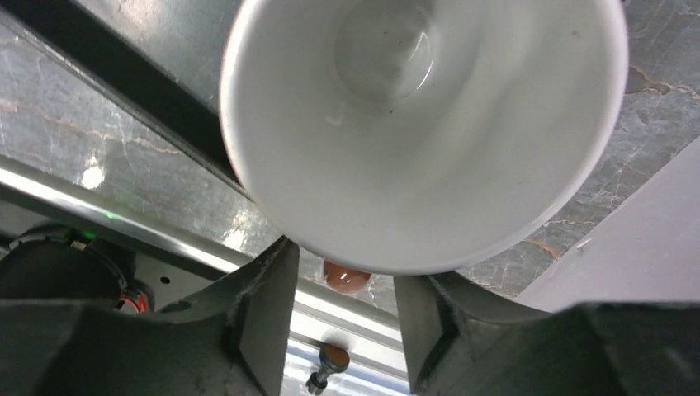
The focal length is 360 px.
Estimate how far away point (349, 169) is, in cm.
11.4
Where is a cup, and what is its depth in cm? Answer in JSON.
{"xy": [418, 111], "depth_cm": 15.0}
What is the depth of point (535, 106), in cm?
9.4
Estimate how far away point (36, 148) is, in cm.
18.8
